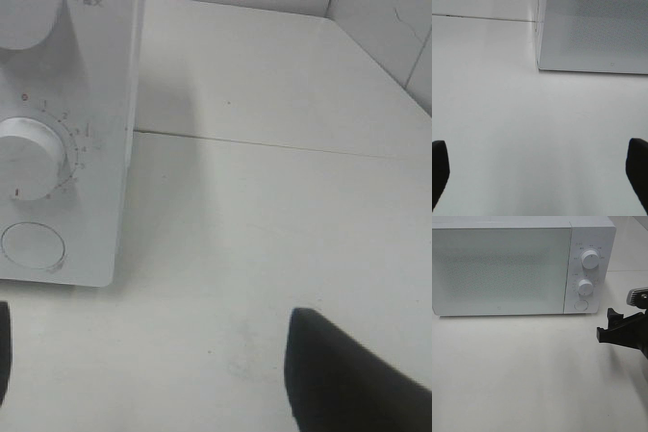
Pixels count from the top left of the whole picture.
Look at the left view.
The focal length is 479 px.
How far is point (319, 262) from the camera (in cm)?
35.9
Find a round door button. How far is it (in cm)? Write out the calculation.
Position in the image: (32, 245)
Opposite edges: (1, 241), (64, 250)
Span in pixels = sqrt((64 - 1)^2 + (250 - 241)^2) = 64 px
Real span ≈ 3.5 cm
Depth = focal length * real span / span in pixels = 479 * 3.5 / 64 = 26.2 cm
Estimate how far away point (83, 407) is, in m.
0.24
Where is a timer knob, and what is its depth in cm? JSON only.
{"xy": [22, 159], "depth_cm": 22.2}
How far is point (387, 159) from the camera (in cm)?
51.0
